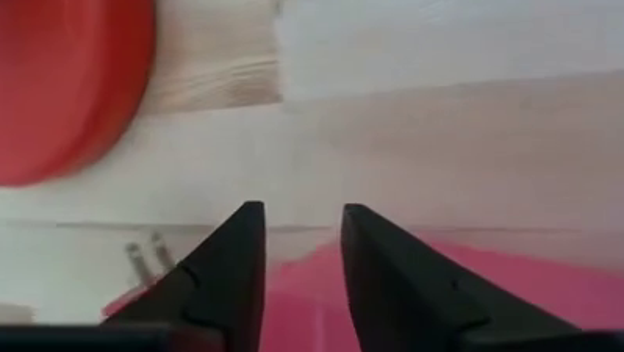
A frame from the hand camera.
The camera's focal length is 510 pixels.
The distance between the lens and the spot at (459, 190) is one hundred sixty-one millimetres.
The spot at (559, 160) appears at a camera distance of one hundred fifty millimetres.
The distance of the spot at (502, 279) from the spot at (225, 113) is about one hundred three millimetres.
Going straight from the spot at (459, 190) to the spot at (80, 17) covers one hundred thirty-six millimetres.
